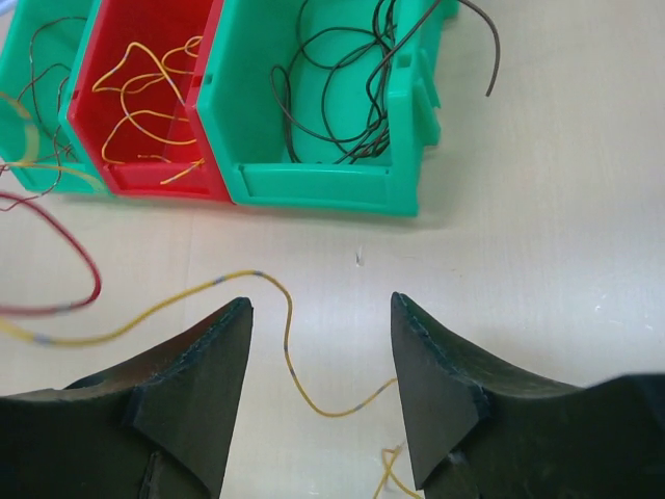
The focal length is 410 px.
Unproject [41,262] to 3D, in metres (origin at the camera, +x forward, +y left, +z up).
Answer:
(0.388, 0.281, -0.010)

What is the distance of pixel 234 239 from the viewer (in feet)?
0.975

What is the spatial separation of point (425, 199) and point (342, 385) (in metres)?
0.120

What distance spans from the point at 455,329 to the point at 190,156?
23.6 cm

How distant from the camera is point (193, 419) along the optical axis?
8.7 centimetres

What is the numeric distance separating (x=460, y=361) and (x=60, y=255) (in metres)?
0.407

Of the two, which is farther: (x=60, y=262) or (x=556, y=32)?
(x=60, y=262)

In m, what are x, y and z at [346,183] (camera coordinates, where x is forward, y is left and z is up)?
(0.222, -0.007, 0.037)

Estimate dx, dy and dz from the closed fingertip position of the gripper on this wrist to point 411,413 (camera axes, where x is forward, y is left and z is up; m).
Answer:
(-0.039, -0.026, -0.024)

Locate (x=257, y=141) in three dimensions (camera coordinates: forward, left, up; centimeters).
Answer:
(26.1, 4.9, 7.0)

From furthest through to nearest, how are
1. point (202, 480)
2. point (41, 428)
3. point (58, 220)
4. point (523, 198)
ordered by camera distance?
point (58, 220) → point (523, 198) → point (202, 480) → point (41, 428)

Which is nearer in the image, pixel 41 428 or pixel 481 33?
pixel 41 428

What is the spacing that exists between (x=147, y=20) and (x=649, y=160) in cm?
35.1

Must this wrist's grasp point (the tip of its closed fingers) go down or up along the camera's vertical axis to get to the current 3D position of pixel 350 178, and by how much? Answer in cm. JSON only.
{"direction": "up", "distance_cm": 5.9}

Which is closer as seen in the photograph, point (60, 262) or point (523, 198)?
point (523, 198)

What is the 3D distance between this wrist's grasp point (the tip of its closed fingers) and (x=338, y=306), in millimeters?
105

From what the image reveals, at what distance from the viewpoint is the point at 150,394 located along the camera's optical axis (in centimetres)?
6.8

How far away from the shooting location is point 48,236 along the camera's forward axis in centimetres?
39.3

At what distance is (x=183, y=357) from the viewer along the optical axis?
0.293 feet

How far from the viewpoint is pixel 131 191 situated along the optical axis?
302 millimetres

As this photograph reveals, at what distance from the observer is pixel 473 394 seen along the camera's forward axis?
0.062 metres

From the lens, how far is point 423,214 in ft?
0.799

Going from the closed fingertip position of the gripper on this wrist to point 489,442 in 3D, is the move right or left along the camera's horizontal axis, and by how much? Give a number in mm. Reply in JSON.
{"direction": "right", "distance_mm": 26}

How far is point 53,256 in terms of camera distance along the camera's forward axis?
383 mm

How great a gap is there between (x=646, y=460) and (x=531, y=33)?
271 mm

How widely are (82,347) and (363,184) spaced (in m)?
0.280

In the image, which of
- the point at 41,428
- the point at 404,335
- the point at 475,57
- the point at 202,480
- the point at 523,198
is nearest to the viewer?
the point at 41,428
